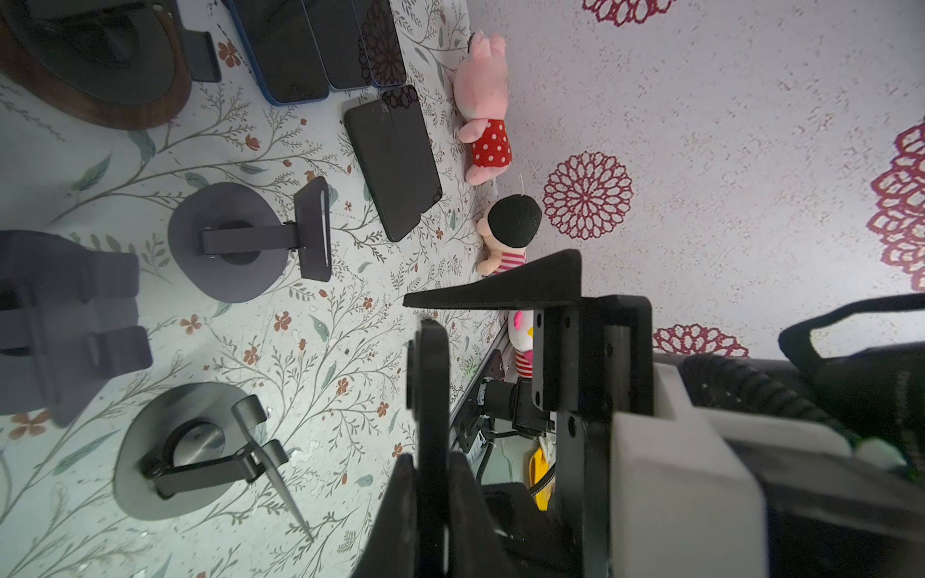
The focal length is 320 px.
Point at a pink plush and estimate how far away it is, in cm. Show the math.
Position in the image: (480, 83)
Edges: (459, 109), (506, 106)
Span in pixels = sqrt((506 - 459)**2 + (109 - 106)**2) = 47 px
Physical span ~ 7.6 cm
Distance = focal length * physical span / span in pixels = 320 * 7.6 / 47 = 51.7 cm
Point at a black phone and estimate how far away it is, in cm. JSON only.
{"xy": [371, 25], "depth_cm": 37.0}
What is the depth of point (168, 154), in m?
0.219
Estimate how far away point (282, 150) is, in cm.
28.7
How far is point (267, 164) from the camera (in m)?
0.275
